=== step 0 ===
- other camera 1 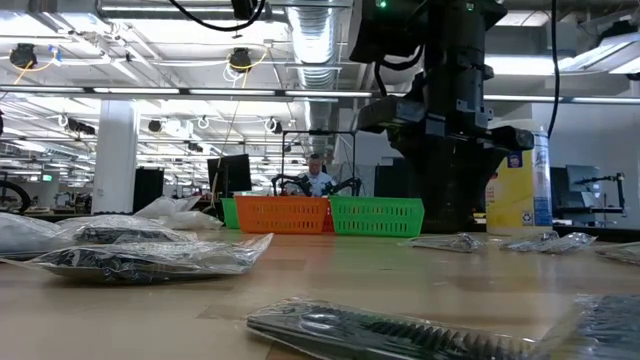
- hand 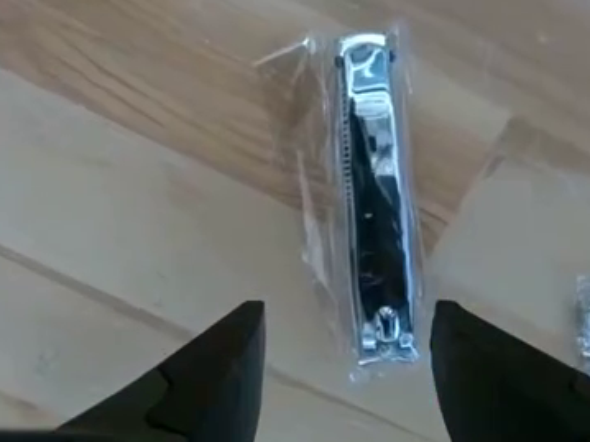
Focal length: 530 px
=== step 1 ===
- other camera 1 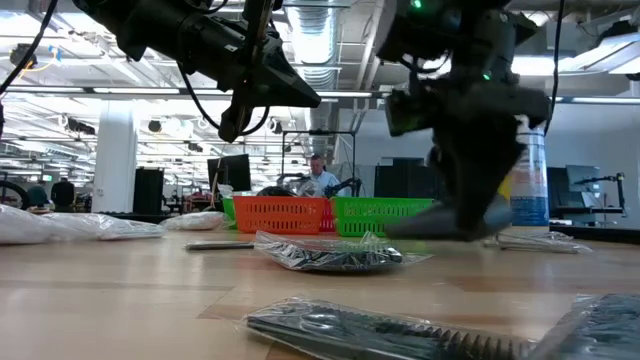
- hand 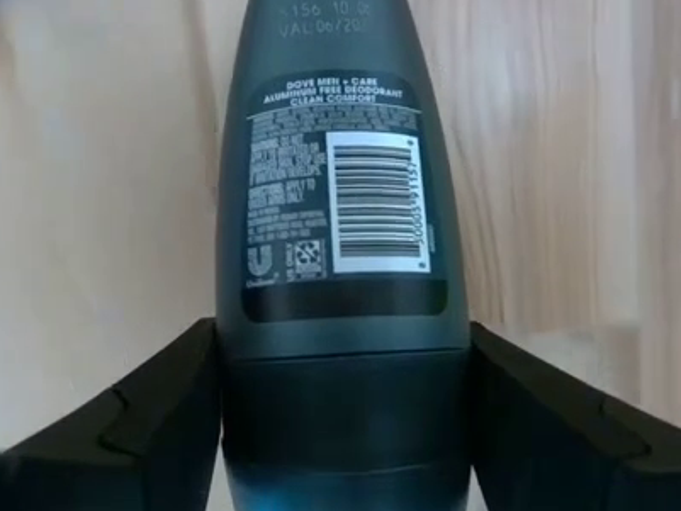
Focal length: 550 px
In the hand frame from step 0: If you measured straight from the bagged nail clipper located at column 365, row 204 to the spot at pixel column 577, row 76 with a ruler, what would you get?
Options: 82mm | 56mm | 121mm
56mm
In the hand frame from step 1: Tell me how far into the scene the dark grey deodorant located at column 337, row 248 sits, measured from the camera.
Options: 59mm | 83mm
83mm
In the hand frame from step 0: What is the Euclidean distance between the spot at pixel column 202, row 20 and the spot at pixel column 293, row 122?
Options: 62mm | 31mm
31mm
